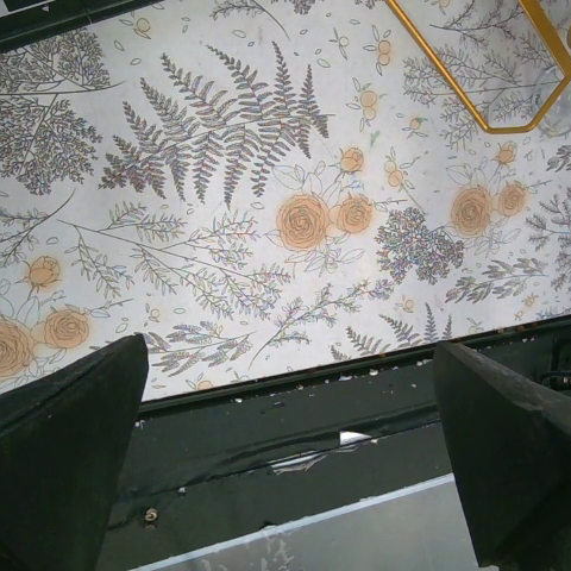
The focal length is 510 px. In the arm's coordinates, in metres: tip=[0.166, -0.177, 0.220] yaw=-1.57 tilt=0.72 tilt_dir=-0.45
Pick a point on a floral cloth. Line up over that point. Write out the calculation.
Floral cloth: at (207, 177)
Spot straight below the gripper: (178, 249)
Offset right in the image ≈ 0.021 m
Offset up in the image ≈ 0.047 m
Image right, in the arm's axes = (cos(yaw), sin(yaw)) = (cos(-1.57), sin(-1.57)) = (0.001, -1.000)
Image up, in the arm's axes = (-sin(yaw), cos(yaw)) = (1.000, 0.001)
Move = offset right · image right + offset up · image up = 0.021 · (0.001, -1.000) + 0.047 · (1.000, 0.001) = (0.047, -0.021) m
Target = tip + move = (0.166, -0.177) + (0.047, -0.021) = (0.213, -0.198) m
Distance to move = √(0.047² + (-0.021)²) = 0.051 m
Lined up before the move (within 0.02 m)? 0.051 ≥ 0.02, so no
